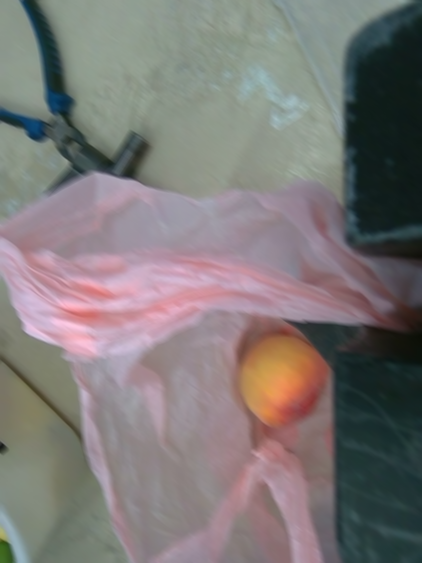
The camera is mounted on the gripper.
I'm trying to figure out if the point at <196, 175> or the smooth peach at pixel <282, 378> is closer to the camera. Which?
the smooth peach at pixel <282, 378>
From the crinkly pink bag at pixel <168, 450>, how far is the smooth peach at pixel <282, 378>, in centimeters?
roughly 10.7 centimetres
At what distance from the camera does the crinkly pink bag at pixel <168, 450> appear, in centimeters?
roughly 29.9 centimetres
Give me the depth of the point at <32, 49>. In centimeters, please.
roughly 37.3 centimetres
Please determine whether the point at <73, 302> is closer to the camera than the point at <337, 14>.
yes
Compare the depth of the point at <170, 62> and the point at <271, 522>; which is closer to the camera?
the point at <271, 522>
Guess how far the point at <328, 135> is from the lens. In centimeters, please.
roughly 32.3 centimetres
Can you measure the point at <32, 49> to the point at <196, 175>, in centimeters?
roughly 20.2 centimetres
